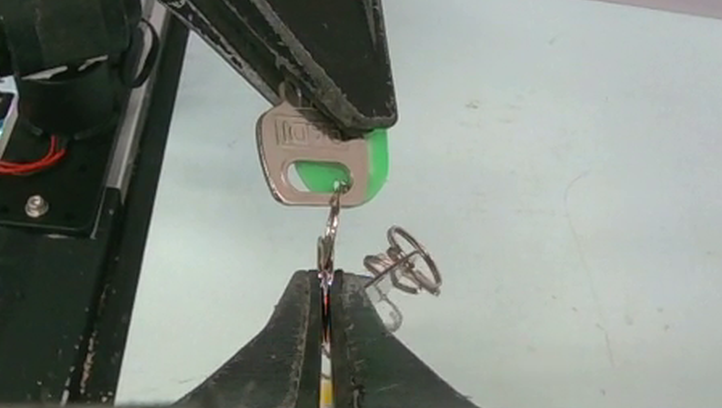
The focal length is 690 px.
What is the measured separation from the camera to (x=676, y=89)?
0.641m

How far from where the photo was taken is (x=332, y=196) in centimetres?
13.3

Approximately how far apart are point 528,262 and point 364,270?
0.119 m

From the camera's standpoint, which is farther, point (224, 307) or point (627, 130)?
point (627, 130)

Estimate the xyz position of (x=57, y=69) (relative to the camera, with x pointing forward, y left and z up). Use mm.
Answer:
(404, 182, 80)

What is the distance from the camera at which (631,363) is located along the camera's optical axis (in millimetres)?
461

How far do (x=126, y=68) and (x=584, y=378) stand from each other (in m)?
0.377

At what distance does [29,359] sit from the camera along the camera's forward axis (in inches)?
15.14

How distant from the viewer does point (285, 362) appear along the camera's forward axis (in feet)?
0.302

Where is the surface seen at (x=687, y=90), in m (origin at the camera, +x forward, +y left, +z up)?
(0.643, -0.297, 0.103)

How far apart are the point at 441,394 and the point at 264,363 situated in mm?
24

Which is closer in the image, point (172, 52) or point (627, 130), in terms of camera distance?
point (172, 52)

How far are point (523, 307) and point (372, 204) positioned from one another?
0.413ft

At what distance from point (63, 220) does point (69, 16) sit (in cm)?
13.1

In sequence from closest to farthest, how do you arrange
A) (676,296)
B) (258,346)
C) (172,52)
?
1. (258,346)
2. (676,296)
3. (172,52)

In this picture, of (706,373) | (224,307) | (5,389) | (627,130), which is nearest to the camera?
(5,389)

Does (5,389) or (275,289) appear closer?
(5,389)

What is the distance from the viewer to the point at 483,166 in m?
0.542

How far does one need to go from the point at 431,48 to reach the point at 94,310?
0.362m

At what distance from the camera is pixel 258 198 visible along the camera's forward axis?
1.592 feet

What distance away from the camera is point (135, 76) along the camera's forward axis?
510 millimetres

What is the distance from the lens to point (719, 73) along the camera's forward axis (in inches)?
26.30

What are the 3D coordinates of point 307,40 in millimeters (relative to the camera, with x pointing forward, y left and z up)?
(129, 10, 30)
